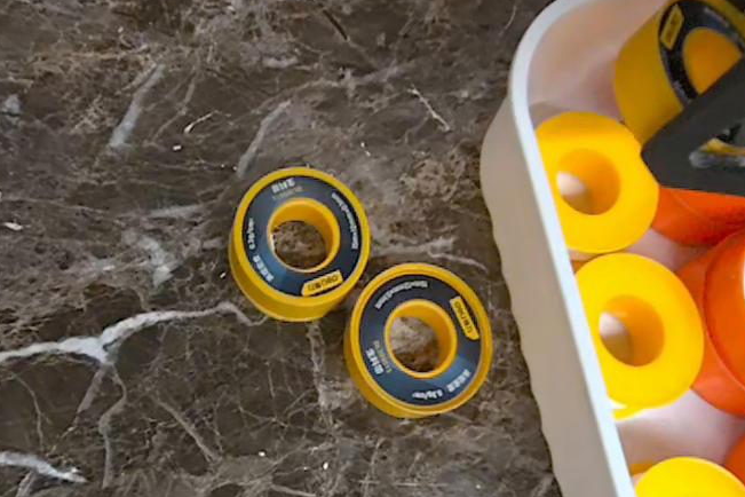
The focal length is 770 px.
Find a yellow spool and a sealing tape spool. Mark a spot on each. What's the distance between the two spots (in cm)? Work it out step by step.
Yellow spool: pixel (687, 487), depth ≈ 28.6 cm
Sealing tape spool: pixel (419, 296), depth ≈ 30.3 cm
Gap across the image ≈ 11.7 cm
Depth gap = 30.3 - 28.6 = 1.7 cm
Straight-line distance = sqrt(gap across the image^2 + depth gap^2) = sqrt(11.7^2 + 1.7^2) = 11.8 cm
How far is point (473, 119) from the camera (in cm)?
34.5
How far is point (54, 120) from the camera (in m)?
0.320
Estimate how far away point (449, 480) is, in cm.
30.4
